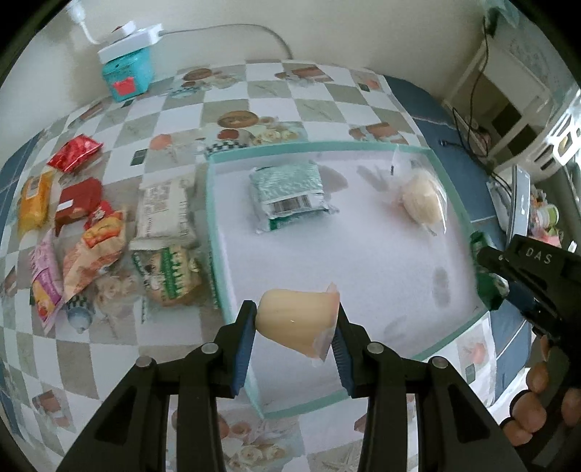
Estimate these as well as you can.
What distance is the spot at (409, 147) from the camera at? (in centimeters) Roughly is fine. 24 centimeters.
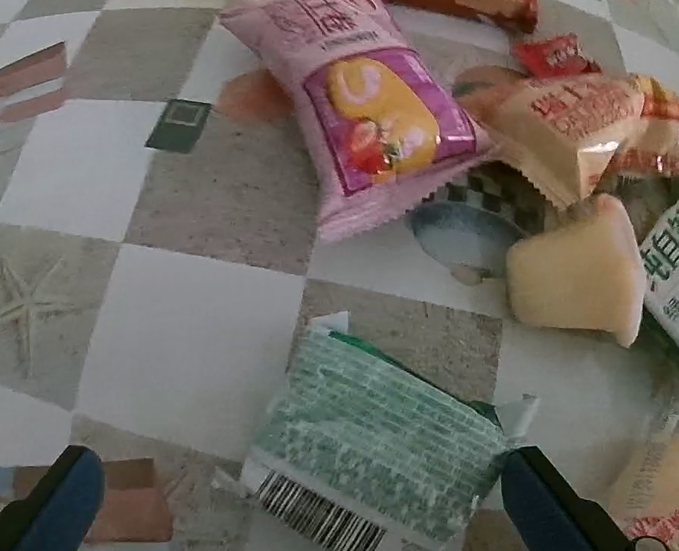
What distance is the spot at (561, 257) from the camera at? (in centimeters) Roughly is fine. 12 centimeters.
